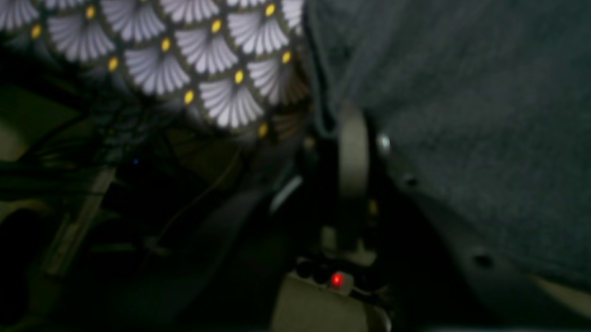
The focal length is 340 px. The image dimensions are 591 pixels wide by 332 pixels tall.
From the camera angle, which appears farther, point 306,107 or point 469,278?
point 306,107

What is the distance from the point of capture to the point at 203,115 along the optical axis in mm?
165

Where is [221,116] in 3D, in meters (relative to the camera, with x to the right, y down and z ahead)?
(-0.034, -0.024, 0.165)

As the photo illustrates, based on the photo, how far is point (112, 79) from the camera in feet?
0.557

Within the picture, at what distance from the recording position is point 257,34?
16.9 cm

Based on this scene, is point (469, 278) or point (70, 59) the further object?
point (70, 59)

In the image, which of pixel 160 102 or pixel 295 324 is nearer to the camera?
pixel 160 102

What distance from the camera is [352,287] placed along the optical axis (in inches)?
30.18

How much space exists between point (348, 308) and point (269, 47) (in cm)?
80.0

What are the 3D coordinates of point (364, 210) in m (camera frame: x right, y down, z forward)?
(0.021, 0.013, 0.098)

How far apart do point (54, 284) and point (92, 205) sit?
0.204m

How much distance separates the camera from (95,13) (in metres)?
0.174

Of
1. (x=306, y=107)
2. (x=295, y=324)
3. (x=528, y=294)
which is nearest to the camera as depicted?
(x=528, y=294)

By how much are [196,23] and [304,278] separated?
0.689 metres

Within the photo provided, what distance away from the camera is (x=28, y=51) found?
0.183 m

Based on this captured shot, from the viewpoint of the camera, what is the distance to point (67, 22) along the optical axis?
17.5 centimetres

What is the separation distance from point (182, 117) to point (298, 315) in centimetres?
78.2

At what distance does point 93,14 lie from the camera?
0.174 m

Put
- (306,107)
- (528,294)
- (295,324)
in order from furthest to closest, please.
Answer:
(295,324) → (306,107) → (528,294)

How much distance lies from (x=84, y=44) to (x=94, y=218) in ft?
2.729

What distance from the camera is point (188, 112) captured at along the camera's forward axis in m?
0.166

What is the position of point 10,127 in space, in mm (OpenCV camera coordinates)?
(-727, -101, 947)

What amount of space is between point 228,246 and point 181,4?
0.147 metres
